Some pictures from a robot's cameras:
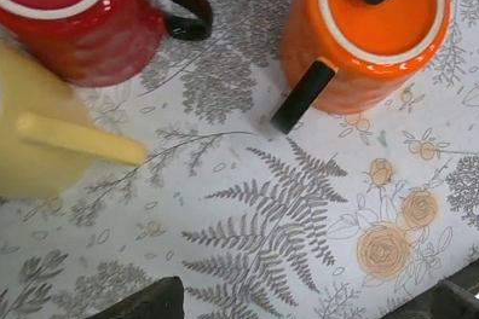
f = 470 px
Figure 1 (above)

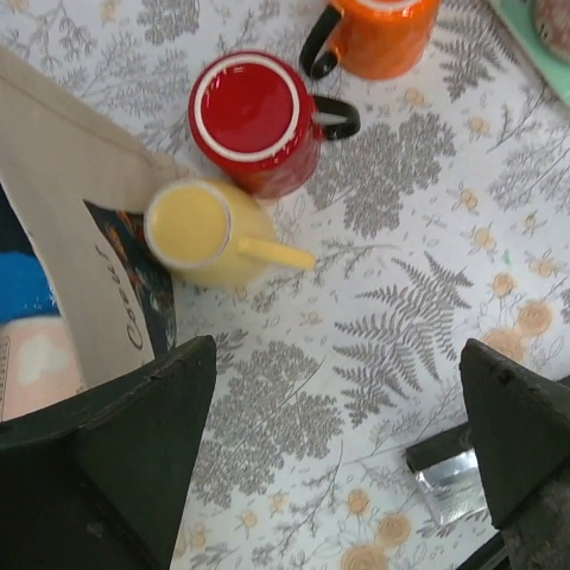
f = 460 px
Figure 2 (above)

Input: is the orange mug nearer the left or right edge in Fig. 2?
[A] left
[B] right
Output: B
